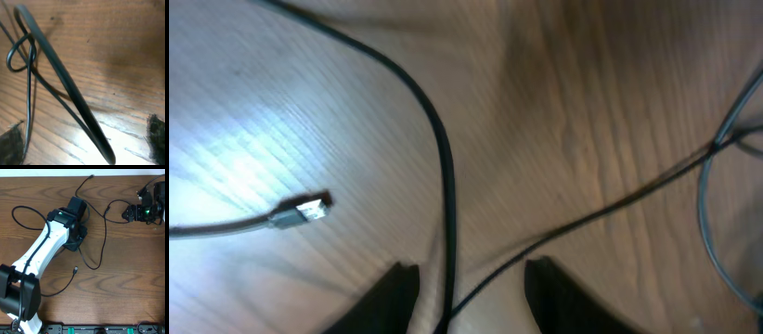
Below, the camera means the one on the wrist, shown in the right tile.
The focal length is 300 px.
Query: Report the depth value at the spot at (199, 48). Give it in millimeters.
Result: 140 mm
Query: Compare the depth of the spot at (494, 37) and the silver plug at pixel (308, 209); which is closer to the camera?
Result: The spot at (494, 37)
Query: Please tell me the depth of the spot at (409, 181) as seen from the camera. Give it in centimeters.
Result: 19.2 cm
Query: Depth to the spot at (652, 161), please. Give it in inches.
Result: 8.6 in
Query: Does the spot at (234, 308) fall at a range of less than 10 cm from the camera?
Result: No
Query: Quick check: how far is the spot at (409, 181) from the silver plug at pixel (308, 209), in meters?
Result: 0.064 m
